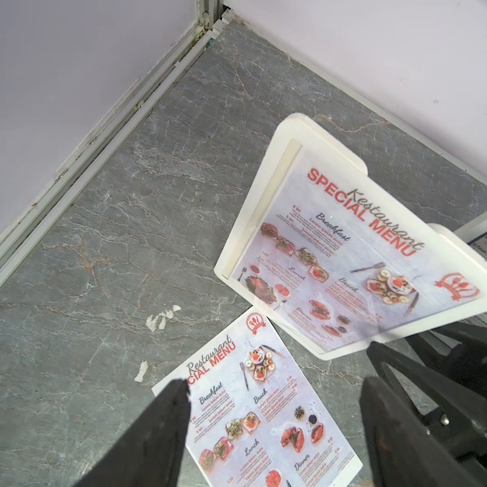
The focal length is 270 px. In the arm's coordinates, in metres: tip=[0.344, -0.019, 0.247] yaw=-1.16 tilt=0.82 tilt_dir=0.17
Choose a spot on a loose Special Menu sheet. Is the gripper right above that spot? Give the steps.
Loose Special Menu sheet: pixel (269, 412)
Where the gripper would land: (220, 355)
Gap right in the image ≈ 0.057 m
Gap up in the image ≈ -0.057 m
Image right, in the arm's axes = (cos(yaw), sin(yaw)) = (cos(-1.16), sin(-1.16)) = (0.399, -0.917)
Image up, in the arm's axes = (-sin(yaw), cos(yaw)) = (0.917, 0.399)
Move = gap right × image right + gap up × image up = 0.057 × (0.399, -0.917) + (-0.057) × (0.917, 0.399) = (-0.030, -0.075) m
Goal = tip + move = (0.344, -0.019) + (-0.030, -0.075) = (0.314, -0.094) m
Length of the move = √((-0.030)² + (-0.075)²) = 0.081 m
Lined up (within 0.02 m)? 0.081 ≥ 0.02, so no
